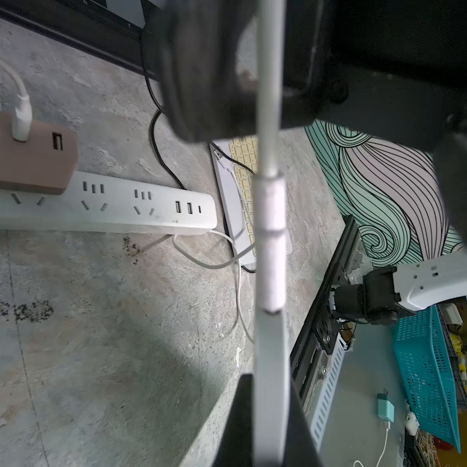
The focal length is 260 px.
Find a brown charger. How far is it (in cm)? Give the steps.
Position in the image: (35, 164)
Edge pixels: (29, 191), (37, 120)
Size in the image = √((37 − 29)² + (191 − 120)²) = 71 px
Real size ≈ 4.6 cm
Distance = focal length × real size / size in the image = 260 × 4.6 / 71 = 16.8 cm
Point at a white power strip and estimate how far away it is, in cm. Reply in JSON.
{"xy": [123, 215], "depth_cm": 23.0}
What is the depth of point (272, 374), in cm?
6.1
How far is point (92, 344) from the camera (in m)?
0.212
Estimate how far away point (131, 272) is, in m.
0.251
